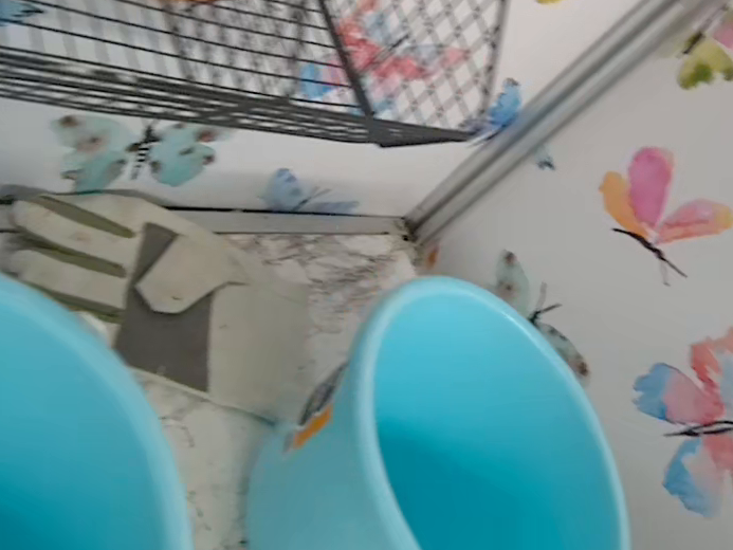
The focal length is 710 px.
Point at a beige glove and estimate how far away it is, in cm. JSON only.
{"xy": [212, 326], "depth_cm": 57.2}
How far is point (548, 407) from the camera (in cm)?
49.4
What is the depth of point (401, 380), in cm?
50.8
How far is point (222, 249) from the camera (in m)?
0.61
